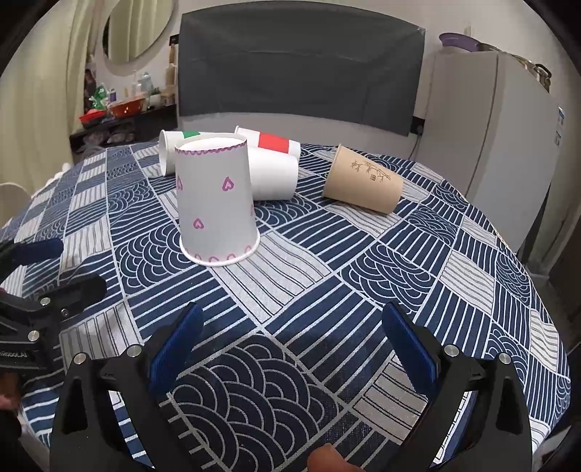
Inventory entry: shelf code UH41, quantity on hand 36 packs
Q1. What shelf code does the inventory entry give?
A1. UH41

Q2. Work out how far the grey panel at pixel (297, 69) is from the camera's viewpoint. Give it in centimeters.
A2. 75.4 cm from the camera.

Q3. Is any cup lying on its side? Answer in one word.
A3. Yes

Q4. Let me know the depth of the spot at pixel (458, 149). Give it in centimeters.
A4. 58.9 cm.

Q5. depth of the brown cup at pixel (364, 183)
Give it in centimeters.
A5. Close to 22.8 cm.

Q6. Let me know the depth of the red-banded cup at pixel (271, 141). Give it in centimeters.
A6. I'd say 26.9 cm.

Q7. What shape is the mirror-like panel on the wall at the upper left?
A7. It looks oval, with its top cut off by the edge of the photo.

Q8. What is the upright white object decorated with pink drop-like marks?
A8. A paper cup, upside down

